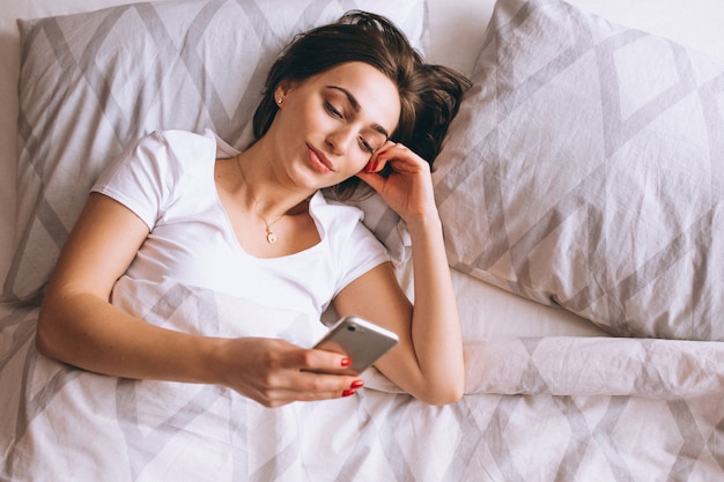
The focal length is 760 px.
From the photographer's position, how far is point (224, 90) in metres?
1.47

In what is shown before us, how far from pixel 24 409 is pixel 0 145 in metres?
0.63

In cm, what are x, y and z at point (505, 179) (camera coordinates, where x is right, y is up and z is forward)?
(26, 11, 139)

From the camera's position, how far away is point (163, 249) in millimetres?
1256

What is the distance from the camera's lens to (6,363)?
1.21 m

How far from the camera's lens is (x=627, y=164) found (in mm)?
1326

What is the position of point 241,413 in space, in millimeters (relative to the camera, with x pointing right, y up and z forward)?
(-189, -269, 1188)

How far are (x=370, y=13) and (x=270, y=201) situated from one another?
432 millimetres

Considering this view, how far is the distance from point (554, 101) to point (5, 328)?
1049mm

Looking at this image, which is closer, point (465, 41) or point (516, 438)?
point (516, 438)

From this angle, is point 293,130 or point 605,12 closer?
point 293,130

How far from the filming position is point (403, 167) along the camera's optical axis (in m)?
1.40

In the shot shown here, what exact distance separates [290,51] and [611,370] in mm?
811

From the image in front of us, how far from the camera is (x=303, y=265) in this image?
1.34 meters

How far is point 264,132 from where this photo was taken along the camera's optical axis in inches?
57.1

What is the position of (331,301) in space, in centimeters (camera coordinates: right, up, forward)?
(-6, -11, 144)

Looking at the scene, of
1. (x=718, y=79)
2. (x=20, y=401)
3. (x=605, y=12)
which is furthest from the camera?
(x=605, y=12)

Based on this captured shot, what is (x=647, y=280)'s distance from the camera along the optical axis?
1.35m

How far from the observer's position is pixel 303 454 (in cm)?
125

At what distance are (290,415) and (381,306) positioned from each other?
279 millimetres

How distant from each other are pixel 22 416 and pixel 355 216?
0.66m

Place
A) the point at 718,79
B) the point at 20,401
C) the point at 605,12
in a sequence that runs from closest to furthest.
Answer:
the point at 20,401, the point at 718,79, the point at 605,12
